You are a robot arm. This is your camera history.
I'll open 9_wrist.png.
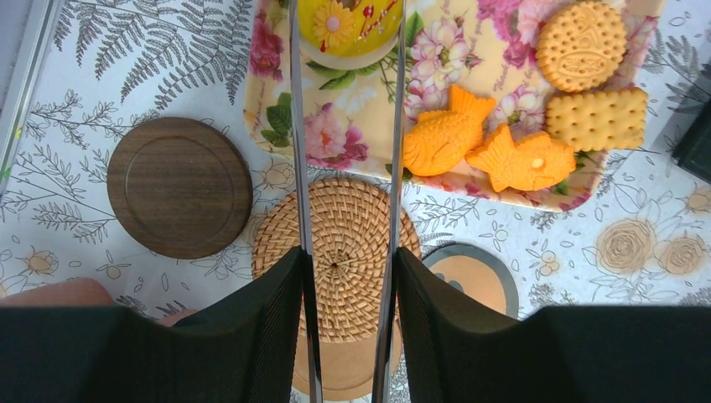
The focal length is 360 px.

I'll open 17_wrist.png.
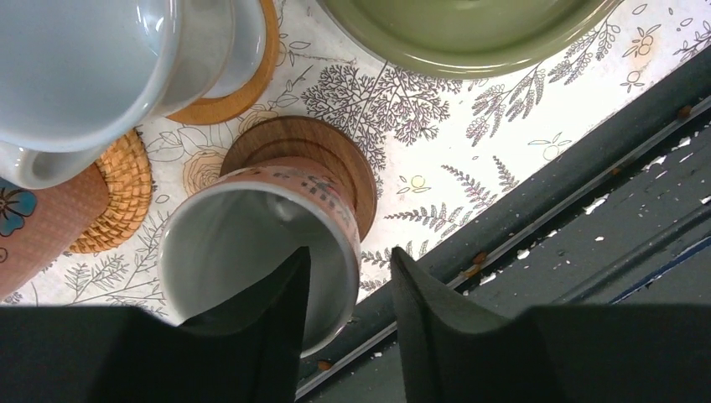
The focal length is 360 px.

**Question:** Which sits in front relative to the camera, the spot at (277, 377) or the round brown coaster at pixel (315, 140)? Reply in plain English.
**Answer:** For the spot at (277, 377) versus the round brown coaster at pixel (315, 140), closer to the camera is the spot at (277, 377).

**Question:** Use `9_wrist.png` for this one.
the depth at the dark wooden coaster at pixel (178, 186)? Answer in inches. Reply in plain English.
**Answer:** The camera sees the dark wooden coaster at pixel (178, 186) at a depth of 8.7 in.

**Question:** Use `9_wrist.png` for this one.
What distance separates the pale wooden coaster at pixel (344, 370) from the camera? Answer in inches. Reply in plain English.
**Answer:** The pale wooden coaster at pixel (344, 370) is at a depth of 9.9 in.

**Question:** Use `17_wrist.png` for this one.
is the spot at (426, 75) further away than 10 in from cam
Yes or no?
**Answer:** No

